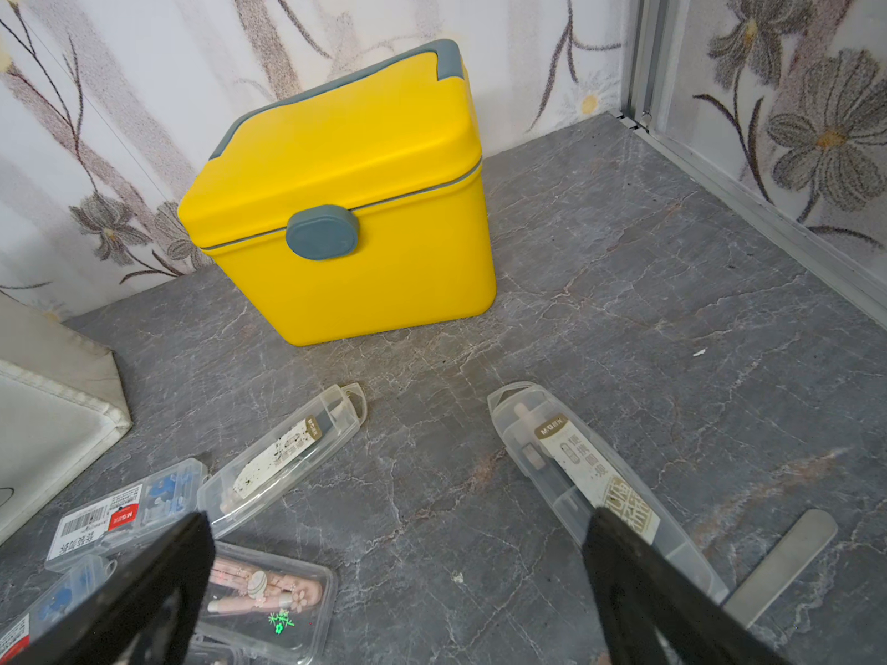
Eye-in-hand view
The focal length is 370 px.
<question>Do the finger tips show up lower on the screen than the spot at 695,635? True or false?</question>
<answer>false</answer>
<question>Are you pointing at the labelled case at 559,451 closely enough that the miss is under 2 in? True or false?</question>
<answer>false</answer>
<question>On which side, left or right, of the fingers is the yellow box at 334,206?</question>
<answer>left</answer>
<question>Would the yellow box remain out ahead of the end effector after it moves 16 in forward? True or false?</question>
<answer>false</answer>
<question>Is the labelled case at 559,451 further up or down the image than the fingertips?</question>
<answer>up</answer>
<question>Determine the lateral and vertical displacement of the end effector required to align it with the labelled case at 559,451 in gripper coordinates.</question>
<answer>3.8 in to the right / 2.8 in down</answer>
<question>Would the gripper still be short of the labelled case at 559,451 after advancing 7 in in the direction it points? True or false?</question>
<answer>false</answer>
